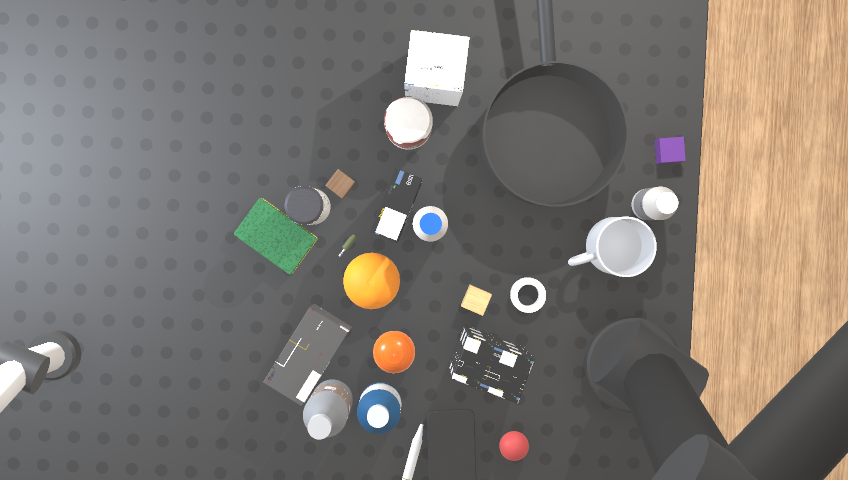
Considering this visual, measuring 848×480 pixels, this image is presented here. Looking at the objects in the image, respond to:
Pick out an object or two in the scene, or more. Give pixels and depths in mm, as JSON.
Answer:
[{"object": "bottle", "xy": [379, 408], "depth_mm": 1565}, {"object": "block", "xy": [340, 184], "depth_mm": 1655}]

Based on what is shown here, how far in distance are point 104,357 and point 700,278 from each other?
1.260 meters

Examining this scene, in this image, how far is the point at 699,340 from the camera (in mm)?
2387

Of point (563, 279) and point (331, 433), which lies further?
point (563, 279)

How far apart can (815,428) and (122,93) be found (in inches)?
43.18

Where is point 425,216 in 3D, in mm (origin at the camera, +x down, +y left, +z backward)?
(-32, -2, -1543)

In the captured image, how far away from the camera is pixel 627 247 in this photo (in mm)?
1686

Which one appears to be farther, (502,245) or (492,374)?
(502,245)

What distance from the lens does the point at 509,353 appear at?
1542mm

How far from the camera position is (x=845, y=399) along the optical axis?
1043mm

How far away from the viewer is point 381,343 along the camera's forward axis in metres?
1.642

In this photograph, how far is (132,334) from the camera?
168.7 centimetres

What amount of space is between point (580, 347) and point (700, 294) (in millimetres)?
776

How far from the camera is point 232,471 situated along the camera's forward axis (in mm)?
1691

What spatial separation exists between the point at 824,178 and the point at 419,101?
116.9 centimetres

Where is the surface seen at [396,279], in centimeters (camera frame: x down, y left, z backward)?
(5.6, 3.9, -163.3)

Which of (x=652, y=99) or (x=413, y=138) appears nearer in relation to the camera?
(x=413, y=138)

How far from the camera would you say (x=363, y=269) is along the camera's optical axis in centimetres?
161.7
